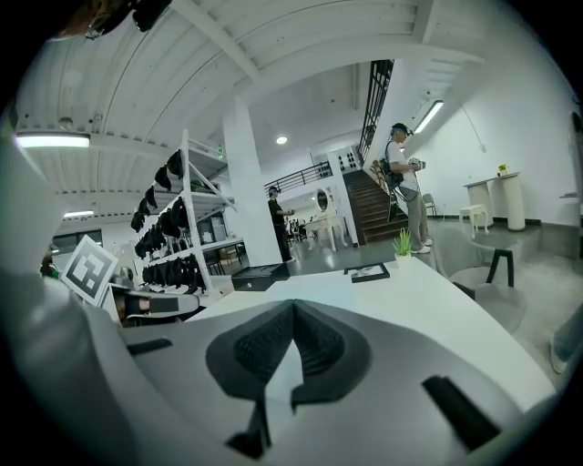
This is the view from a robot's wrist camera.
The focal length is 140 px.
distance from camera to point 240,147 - 118 cm
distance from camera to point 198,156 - 104 cm
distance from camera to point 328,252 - 302 cm
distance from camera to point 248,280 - 57 cm
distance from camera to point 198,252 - 84 cm
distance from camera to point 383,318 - 24 cm
